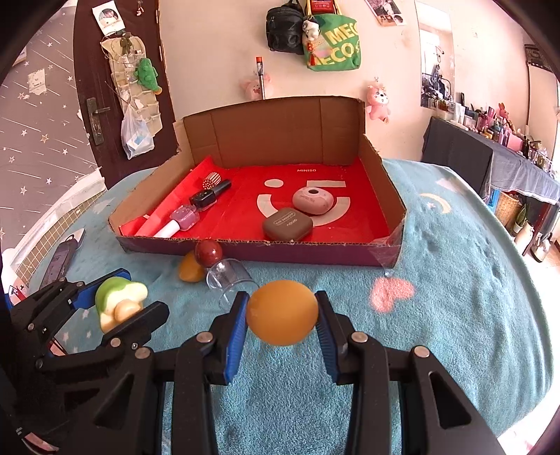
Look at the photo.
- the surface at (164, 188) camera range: 13.6 inches
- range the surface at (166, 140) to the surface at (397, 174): 56.7 inches
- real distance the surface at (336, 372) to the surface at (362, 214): 9.1 inches
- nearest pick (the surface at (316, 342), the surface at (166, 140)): the surface at (316, 342)
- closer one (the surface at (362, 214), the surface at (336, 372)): the surface at (336, 372)
